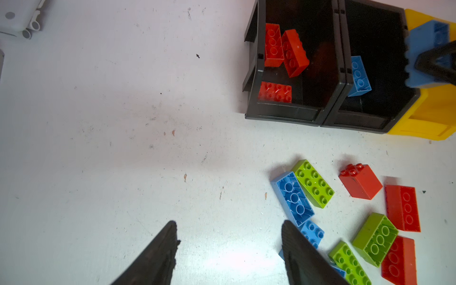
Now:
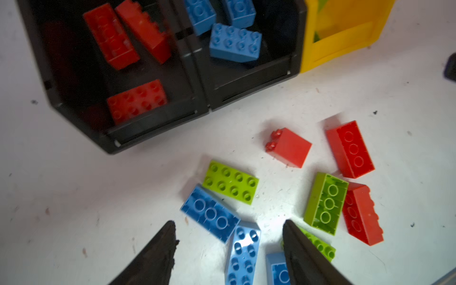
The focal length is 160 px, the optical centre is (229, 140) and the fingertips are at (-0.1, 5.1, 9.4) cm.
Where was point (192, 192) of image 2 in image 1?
[288, 175]
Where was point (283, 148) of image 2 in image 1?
[362, 179]
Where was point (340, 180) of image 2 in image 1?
[392, 226]
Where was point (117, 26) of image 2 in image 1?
[281, 41]
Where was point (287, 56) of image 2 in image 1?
[387, 117]
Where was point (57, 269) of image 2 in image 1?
[160, 179]
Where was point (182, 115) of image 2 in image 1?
[303, 117]
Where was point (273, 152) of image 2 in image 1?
[351, 178]
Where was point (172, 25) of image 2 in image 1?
[340, 62]
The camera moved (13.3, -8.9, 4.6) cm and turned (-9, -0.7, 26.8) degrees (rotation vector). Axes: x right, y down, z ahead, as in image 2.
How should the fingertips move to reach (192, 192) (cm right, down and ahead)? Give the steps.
Same point in image 1: (288, 175)
Lens distortion: small
With the camera's turn undone = (288, 175) rotated by (9, 0.7, -26.8) degrees = (293, 120)
Disparity in x = 293 - 192 = 101 px
Pixels from centre = 293 - 229 = 64 px
Depth = (focal length * move right - pixels from centre * move ahead) / disparity = (160 * 13.3 - 64 * 4.6) / 101 = (2128 - 294.4) / 101 = 1833.6 / 101 = 18.2 cm
Right of the camera ~ -4.2 cm
Down from the camera ~ 5.6 cm
Offset = (right, down, depth) - fingertips = (-4.2, 5.6, 18.2) - (-0.1, 5.1, 9.4) = (-4.1, 0.5, 8.8) cm
Would closing now pinch that exact spot? no
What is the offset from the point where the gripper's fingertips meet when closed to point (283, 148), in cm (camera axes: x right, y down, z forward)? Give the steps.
Same point in image 1: (362, 179)
Lens distortion: small
With the camera's turn undone = (362, 179) rotated by (9, 0.7, -26.8) degrees = (364, 89)
Disparity in x = 364 - 283 = 81 px
Pixels from centre = 364 - 229 = 135 px
Depth = (focal length * move right - pixels from centre * move ahead) / disparity = (160 * 13.3 - 135 * 4.6) / 81 = (2128 - 621) / 81 = 1507 / 81 = 18.6 cm
Right of the camera = (x - centre x) * depth / focal length = (283 - 229) * 18.6 / 160 = 6.3 cm
Down from the camera = (y - centre y) * depth / focal length = (148 - 140) * 18.6 / 160 = 0.9 cm
Offset = (right, down, depth) - fingertips = (6.3, 0.9, 18.6) - (-0.1, 5.1, 9.4) = (6.4, -4.2, 9.2) cm
Would closing now pinch that exact spot? no
